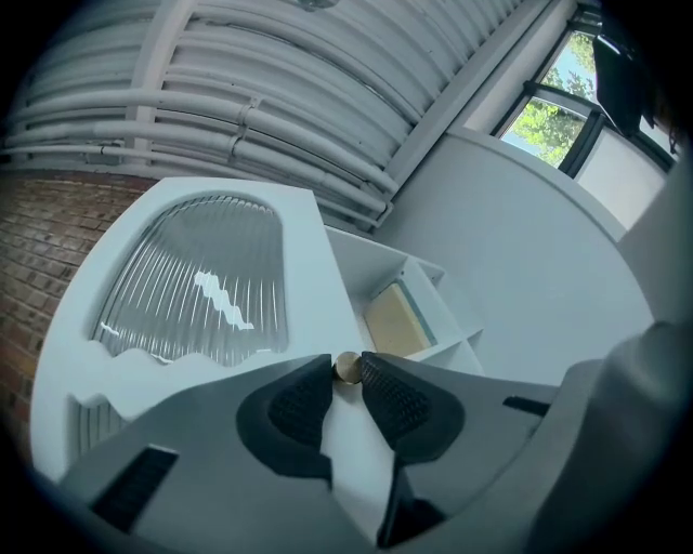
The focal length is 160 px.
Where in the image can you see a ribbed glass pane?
(200, 276)

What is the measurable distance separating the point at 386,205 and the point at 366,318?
2.933 ft

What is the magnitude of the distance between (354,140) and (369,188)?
1.342ft

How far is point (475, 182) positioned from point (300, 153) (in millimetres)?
1196

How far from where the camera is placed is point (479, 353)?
1.756 ft

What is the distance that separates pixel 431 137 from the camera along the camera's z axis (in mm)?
948

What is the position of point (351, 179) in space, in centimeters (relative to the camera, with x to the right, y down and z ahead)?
(4.5, -80.8, 127.3)

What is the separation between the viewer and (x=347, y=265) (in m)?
0.517

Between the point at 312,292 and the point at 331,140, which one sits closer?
the point at 312,292

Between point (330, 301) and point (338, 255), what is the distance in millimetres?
346

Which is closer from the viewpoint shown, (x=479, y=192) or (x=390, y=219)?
(x=479, y=192)

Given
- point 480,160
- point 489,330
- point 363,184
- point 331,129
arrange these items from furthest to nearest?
point 363,184 → point 331,129 → point 480,160 → point 489,330

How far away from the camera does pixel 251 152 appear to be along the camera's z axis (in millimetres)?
637

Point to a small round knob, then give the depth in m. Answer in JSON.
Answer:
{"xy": [347, 369], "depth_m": 0.102}

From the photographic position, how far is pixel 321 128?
36.27 inches

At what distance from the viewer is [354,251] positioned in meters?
0.486

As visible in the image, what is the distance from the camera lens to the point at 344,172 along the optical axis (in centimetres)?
121.9

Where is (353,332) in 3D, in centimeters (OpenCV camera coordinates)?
(0.6, 4.8, 12.8)

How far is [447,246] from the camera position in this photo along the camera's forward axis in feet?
3.000
